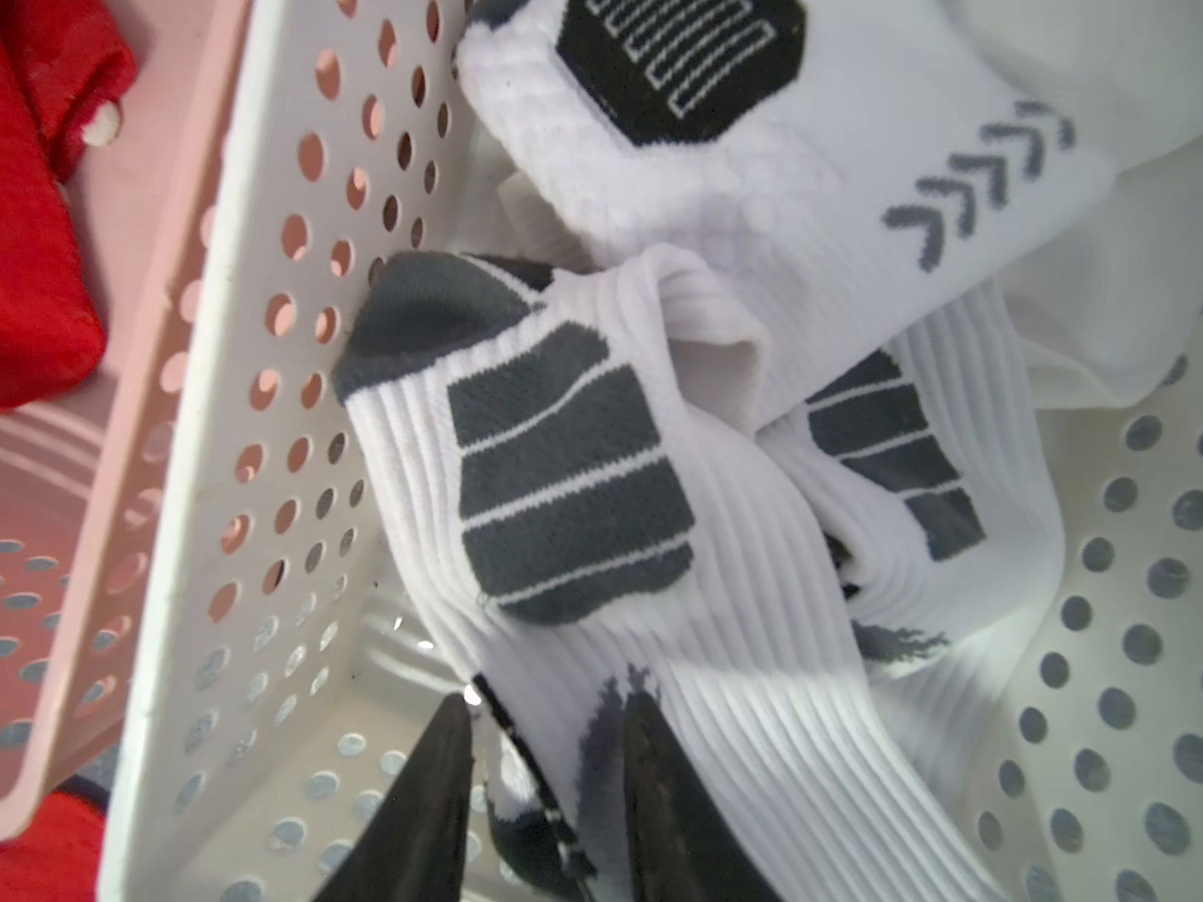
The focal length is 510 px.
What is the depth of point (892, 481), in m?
0.107
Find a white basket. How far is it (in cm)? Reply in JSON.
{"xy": [290, 681], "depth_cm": 14.4}
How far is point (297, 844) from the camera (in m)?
0.129
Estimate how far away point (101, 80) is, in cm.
17.4
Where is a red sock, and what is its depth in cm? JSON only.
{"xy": [69, 54], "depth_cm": 16.9}
